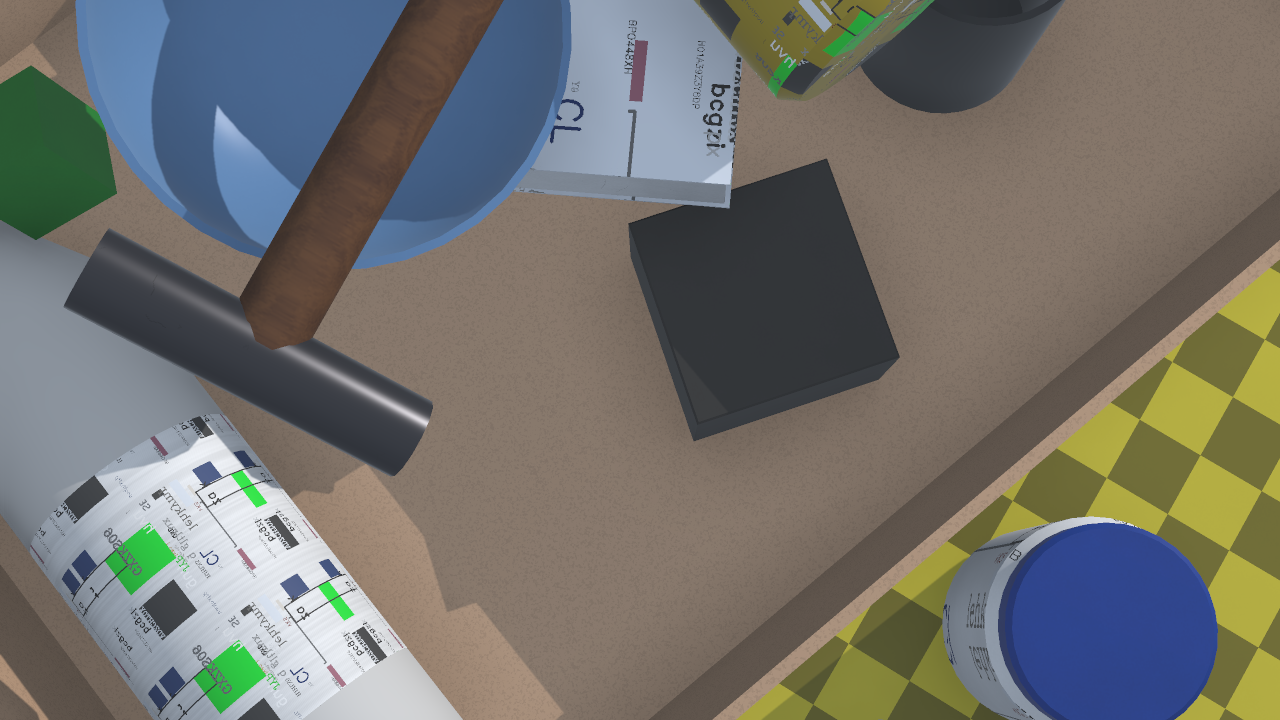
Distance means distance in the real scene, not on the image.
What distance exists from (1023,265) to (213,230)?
336 mm

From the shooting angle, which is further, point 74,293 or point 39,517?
point 39,517

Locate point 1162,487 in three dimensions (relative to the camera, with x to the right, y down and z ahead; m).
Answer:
(0.216, 0.053, 0.636)

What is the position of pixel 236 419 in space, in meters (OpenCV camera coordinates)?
(-0.168, 0.025, 0.641)

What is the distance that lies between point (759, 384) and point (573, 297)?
0.345 ft

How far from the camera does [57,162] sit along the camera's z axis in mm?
563

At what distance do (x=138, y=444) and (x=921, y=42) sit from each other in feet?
1.083

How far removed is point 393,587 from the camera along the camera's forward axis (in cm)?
63.0

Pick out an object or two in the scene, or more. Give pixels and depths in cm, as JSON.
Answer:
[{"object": "jar", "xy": [1081, 624], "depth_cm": 52.2}, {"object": "box", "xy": [761, 300], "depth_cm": 58.7}]

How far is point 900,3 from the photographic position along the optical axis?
0.502 metres

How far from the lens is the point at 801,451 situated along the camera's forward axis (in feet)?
2.089

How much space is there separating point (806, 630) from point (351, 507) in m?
0.258

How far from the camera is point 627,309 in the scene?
2.124 feet

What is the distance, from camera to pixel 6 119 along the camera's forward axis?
56.6 cm

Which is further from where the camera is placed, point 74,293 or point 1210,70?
point 1210,70

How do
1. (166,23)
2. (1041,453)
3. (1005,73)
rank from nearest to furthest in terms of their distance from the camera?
(1041,453) → (166,23) → (1005,73)

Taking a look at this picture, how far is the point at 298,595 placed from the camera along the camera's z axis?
0.554 metres

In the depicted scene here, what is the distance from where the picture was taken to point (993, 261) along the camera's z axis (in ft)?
2.129
